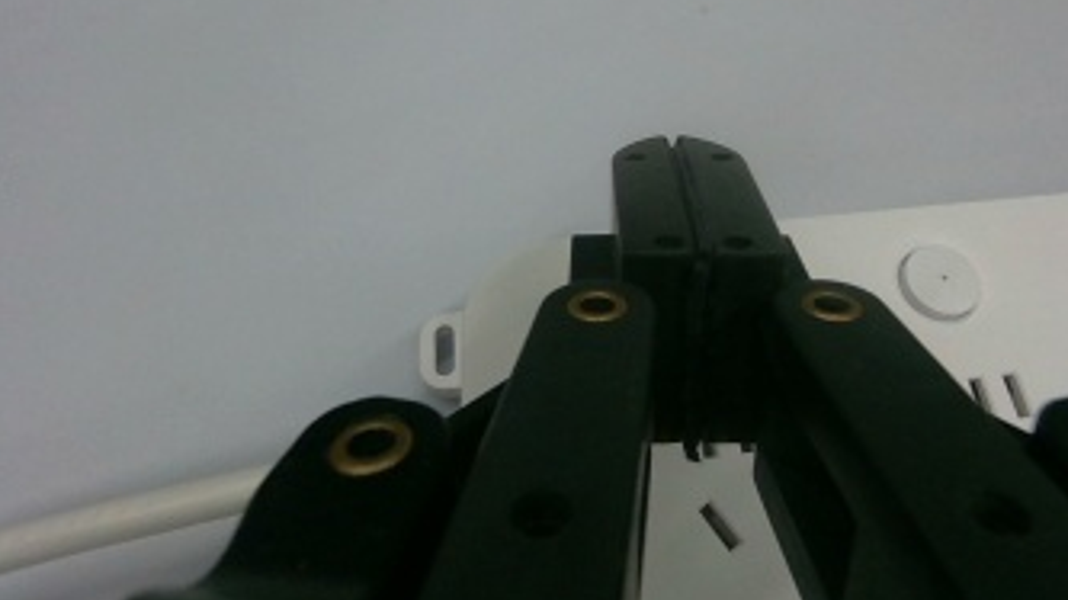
Prompt: Based on the image, is the round white button at pixel [941, 283] less than 1 inch across?
Response: yes

Prompt: Would the round white button at pixel [941, 283] have to shift to the right or to the left to be centred horizontally in the shot?
Response: left

